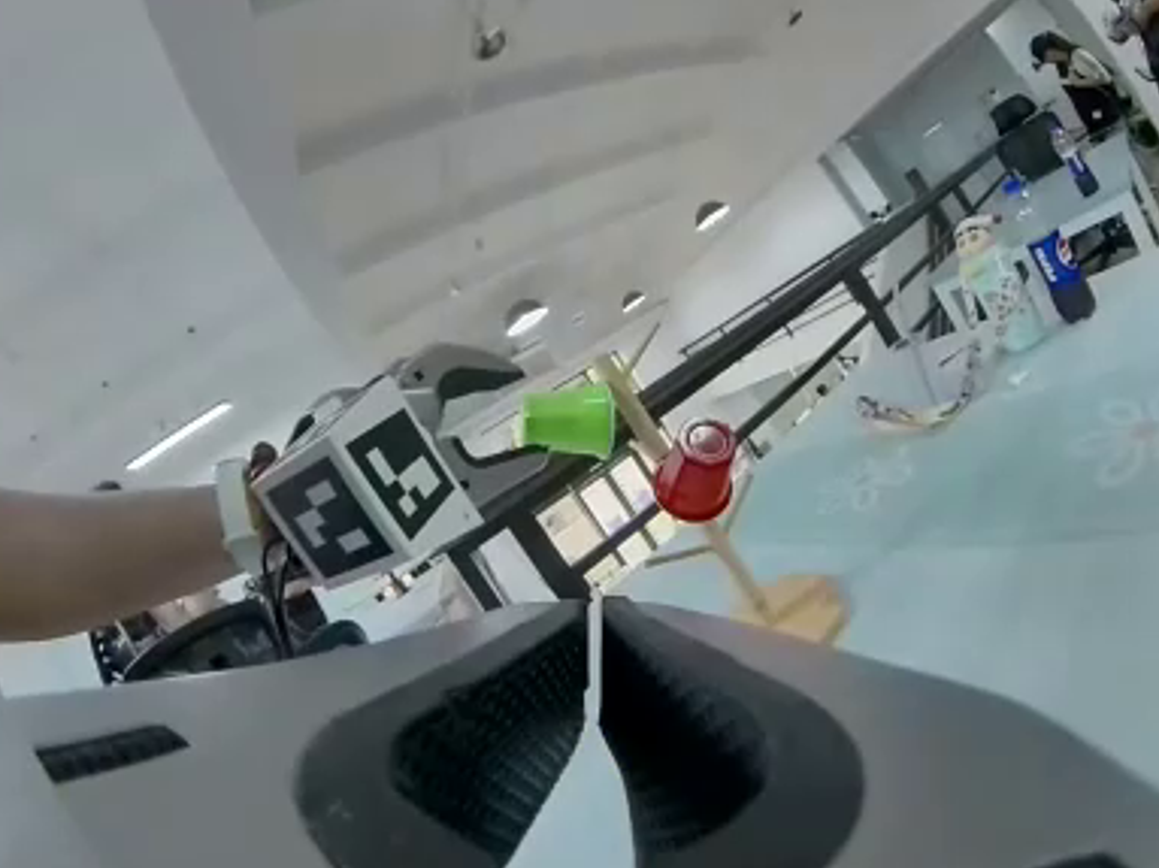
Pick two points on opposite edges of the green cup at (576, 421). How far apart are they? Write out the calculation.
Physical size ~ 8.0 cm
Edge pixels: (522, 421), (612, 421)
Apparent size = 612 - 522 = 90 px
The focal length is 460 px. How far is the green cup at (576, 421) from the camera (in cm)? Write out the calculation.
Distance = focal length * physical size / apparent size = 460 * 8.0 / 90 = 40.9 cm
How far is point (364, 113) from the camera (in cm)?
286.5
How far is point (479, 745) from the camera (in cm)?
7.1
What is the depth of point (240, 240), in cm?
307.7
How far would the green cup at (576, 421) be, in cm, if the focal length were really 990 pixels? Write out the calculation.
Distance = focal length * physical size / apparent size = 990 * 8.0 / 90 = 88.0 cm
